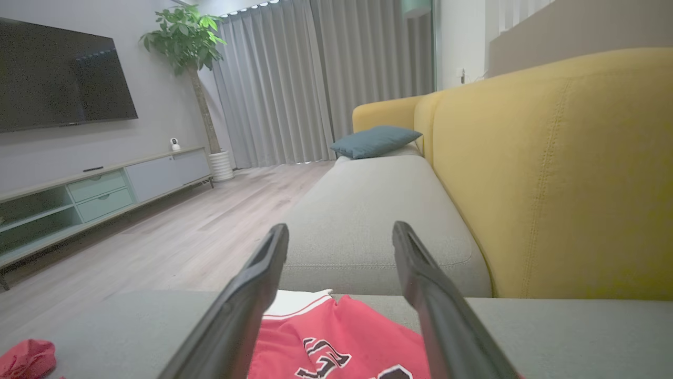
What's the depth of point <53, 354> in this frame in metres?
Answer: 0.34
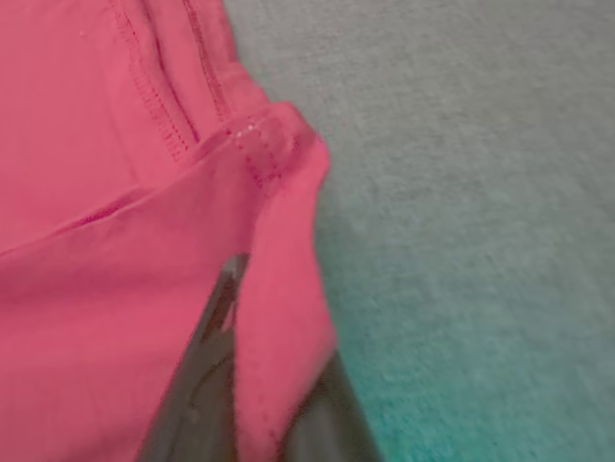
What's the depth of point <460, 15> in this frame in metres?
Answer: 0.18
